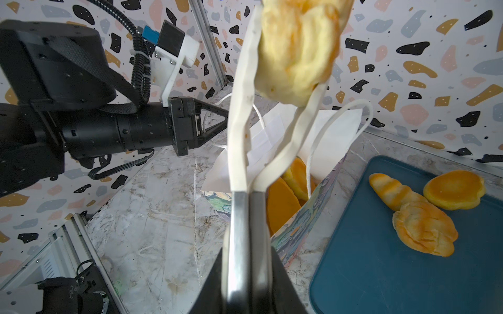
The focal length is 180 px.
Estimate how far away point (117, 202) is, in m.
0.57
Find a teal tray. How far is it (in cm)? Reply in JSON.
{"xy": [372, 276], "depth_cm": 33.7}
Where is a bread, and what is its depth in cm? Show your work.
Position in the image: (423, 226)
Edge pixels: (418, 251), (431, 204)
Span in the image = sqrt((431 - 418)^2 + (251 - 204)^2) = 49 px
True span ≈ 8.3 cm
Distance = focal length * true span / span in the image = 180 * 8.3 / 49 = 30.5 cm
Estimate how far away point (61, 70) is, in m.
0.15
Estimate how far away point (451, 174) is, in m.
0.36
